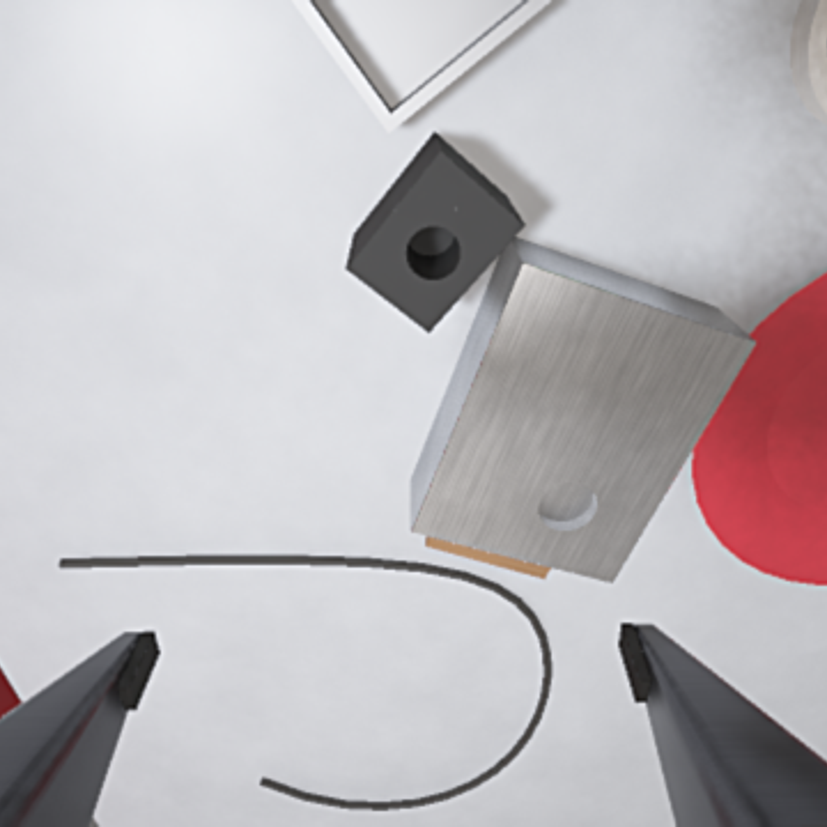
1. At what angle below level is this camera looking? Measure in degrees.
approx. 62°
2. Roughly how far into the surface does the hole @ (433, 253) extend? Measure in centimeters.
approx. 3.9 cm
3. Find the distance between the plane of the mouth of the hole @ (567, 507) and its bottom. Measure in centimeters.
approx. 0.8 cm
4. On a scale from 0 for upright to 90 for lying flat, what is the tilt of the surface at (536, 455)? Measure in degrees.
approx. 90°
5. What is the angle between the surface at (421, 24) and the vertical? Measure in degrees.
approx. 90°
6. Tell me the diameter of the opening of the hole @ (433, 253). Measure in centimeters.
approx. 2.4 cm
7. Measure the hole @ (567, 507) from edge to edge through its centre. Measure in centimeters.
approx. 3.1 cm
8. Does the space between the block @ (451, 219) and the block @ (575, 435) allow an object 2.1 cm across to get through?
no
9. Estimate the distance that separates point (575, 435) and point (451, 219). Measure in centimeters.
approx. 12.9 cm
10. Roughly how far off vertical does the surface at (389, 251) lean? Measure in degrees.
approx. 90°
